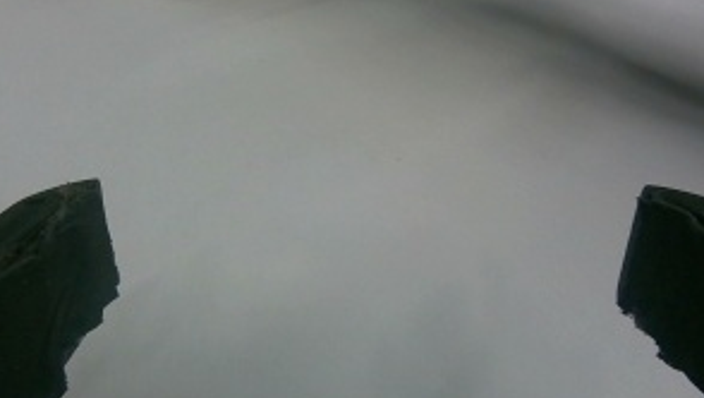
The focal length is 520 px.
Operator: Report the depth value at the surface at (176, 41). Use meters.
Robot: 0.258 m
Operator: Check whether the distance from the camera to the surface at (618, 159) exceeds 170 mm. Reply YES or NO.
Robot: YES
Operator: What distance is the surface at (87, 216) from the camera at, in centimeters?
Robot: 7.6 cm
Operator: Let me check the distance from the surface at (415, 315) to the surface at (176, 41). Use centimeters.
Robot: 18.2 cm
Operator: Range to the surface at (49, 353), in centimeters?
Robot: 6.9 cm
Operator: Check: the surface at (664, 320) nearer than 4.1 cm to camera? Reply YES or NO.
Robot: NO
